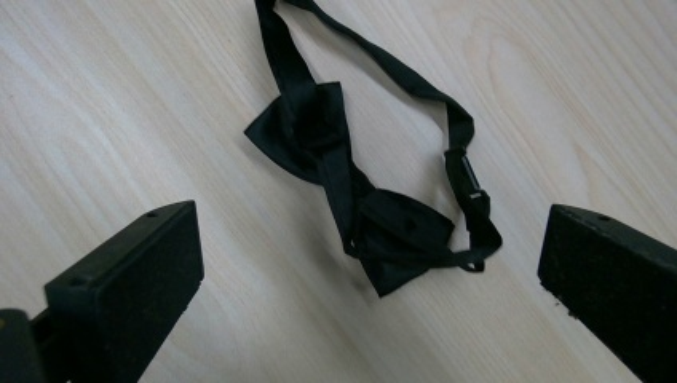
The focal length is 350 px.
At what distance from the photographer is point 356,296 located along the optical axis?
16.1cm

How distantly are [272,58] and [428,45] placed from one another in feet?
0.252

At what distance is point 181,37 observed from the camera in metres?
0.159

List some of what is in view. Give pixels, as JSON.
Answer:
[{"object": "black bow tie", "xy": [360, 184]}]

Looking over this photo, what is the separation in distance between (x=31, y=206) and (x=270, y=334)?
0.117m

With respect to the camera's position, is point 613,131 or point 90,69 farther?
point 613,131

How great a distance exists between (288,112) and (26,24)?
0.397ft

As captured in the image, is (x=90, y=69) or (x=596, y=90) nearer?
(x=90, y=69)

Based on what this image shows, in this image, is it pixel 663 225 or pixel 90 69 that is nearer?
pixel 90 69

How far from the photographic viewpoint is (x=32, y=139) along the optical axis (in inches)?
5.86

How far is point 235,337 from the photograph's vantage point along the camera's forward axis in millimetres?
154

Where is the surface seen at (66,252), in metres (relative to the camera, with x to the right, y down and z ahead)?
(-0.117, 0.027, 0.148)

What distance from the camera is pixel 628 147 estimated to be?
0.592 feet

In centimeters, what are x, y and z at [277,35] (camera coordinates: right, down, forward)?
(-2.8, -7.3, 16.2)

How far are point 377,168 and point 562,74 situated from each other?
110 millimetres

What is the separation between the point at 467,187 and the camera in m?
0.163

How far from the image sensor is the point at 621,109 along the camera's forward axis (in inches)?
7.13

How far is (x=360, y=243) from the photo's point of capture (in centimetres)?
15.1
